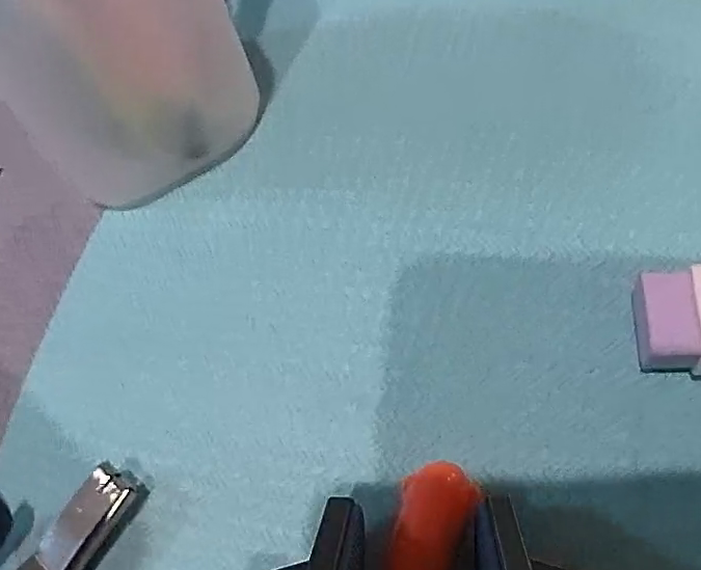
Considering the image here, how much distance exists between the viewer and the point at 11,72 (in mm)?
139

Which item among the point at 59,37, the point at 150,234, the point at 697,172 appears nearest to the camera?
the point at 59,37

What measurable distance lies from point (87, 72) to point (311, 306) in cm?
8.2

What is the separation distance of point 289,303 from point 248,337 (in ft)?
0.043

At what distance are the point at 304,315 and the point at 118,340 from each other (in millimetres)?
52

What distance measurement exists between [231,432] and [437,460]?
0.158 ft

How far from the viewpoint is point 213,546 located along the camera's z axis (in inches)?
5.14

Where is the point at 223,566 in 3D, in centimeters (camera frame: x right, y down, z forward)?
(-2.9, 6.0, 12.8)

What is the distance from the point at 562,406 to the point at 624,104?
0.311 feet

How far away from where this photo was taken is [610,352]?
0.441 ft

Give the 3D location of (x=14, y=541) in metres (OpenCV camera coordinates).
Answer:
(-0.089, 0.063, 0.140)

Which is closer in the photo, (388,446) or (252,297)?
(388,446)

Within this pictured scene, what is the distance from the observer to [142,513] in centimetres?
13.8

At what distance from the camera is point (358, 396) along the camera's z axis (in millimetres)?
142

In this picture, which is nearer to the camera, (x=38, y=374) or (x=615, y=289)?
(x=615, y=289)

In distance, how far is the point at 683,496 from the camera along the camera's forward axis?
11.4 centimetres

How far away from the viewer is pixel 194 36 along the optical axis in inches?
6.16

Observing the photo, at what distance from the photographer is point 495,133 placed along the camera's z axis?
17.2cm

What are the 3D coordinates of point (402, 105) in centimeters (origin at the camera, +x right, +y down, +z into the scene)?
(1.4, -5.3, 18.4)

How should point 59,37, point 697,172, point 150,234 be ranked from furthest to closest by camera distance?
1. point 150,234
2. point 697,172
3. point 59,37

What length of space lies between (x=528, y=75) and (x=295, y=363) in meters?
0.110

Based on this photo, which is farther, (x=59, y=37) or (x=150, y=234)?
(x=150, y=234)

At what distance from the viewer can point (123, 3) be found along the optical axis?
13.5cm
